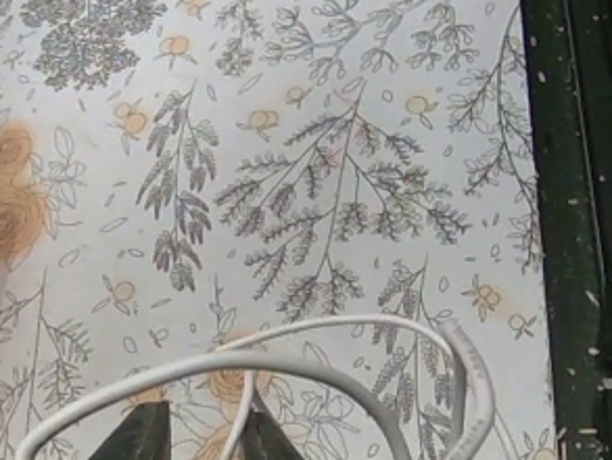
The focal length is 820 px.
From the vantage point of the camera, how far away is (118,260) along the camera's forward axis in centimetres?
35.2

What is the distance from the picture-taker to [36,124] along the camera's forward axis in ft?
1.316

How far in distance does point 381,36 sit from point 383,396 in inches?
6.76

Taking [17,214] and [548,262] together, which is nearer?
[548,262]

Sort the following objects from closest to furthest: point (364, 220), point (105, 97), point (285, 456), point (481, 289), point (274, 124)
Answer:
point (285, 456)
point (481, 289)
point (364, 220)
point (274, 124)
point (105, 97)

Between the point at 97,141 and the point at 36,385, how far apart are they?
12.4 cm

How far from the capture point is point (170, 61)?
1.331 feet

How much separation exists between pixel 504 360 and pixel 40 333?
0.189 metres

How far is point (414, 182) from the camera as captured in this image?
347 millimetres

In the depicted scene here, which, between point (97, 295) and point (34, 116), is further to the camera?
point (34, 116)

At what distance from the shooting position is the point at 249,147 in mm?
371

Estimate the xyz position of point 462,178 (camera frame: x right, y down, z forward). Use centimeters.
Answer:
(6.2, -2.0, 34.4)

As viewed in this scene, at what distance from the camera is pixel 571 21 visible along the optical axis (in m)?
0.378

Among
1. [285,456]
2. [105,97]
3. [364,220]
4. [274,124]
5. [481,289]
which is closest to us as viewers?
[285,456]

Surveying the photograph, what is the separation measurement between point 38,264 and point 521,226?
204 millimetres

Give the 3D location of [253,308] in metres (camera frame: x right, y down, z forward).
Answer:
(-0.021, 0.032, 0.329)

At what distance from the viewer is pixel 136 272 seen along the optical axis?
1.138ft

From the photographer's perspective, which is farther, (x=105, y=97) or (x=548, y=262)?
(x=105, y=97)

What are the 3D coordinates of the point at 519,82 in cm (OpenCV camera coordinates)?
(8.8, -6.0, 36.3)

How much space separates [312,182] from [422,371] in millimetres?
97

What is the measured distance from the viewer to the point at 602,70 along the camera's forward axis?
0.363m

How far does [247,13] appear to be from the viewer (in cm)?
41.2

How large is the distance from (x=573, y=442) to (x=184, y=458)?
0.139 m
